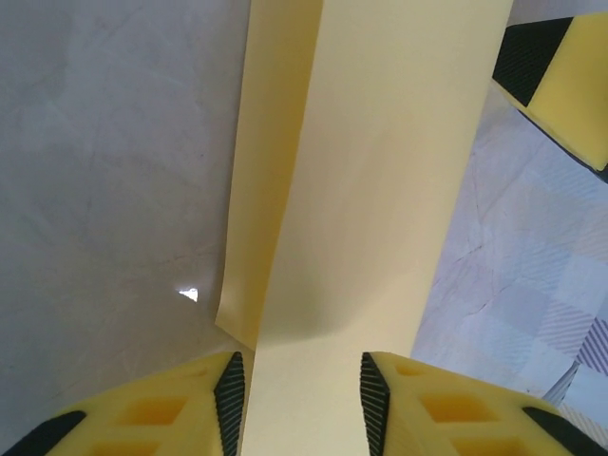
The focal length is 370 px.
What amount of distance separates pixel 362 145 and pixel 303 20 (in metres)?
0.032

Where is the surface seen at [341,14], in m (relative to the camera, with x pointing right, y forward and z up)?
(0.009, 0.074, 0.043)

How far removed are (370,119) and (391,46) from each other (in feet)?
0.056

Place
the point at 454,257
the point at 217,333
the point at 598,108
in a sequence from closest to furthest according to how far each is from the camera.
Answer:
1. the point at 217,333
2. the point at 598,108
3. the point at 454,257

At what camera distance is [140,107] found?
67mm

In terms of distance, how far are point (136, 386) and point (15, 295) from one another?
0.027 m

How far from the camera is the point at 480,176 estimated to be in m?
0.159

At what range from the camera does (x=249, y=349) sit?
0.090 metres

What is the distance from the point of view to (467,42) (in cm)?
10.4

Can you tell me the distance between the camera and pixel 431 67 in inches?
3.83

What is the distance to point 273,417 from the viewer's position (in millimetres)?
101

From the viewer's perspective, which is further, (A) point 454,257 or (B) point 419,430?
(A) point 454,257

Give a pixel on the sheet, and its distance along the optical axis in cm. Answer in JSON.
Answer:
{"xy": [380, 190], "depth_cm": 10.2}

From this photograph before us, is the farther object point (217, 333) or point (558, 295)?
point (558, 295)

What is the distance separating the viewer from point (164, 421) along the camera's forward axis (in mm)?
68

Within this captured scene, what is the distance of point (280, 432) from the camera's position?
0.346ft

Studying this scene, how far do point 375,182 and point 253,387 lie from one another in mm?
61

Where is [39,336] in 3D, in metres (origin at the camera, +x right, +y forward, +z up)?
(-0.049, 0.070, -0.021)
